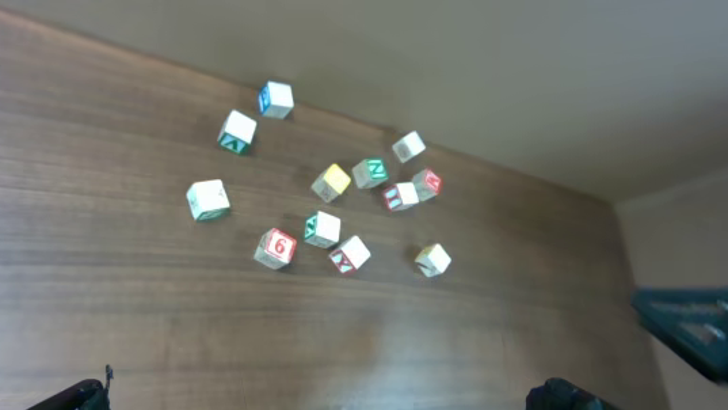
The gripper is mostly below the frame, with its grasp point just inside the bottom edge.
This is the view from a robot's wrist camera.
Question: which way to nudge the arm for the block at (208,196), left or right
Answer: left

Question: Quick one: depth of the block at (208,196) in centimetres? Leave out the unit.
Answer: 43.4

